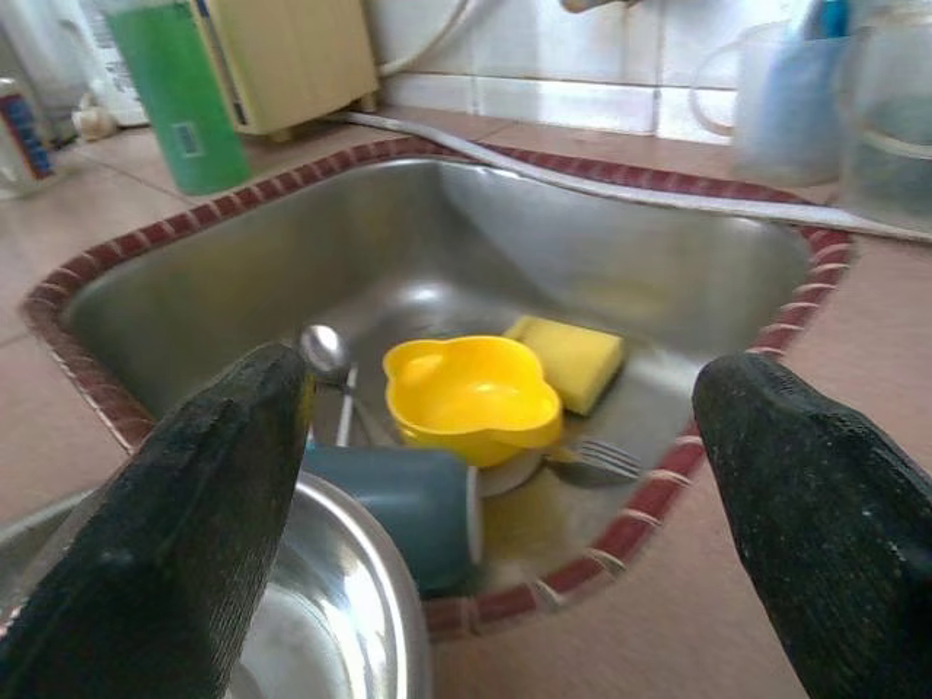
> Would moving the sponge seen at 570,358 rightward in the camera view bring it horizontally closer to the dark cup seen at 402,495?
no
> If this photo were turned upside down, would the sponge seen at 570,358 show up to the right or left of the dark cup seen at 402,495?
left
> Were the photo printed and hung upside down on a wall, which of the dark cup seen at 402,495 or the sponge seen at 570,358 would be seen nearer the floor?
the sponge
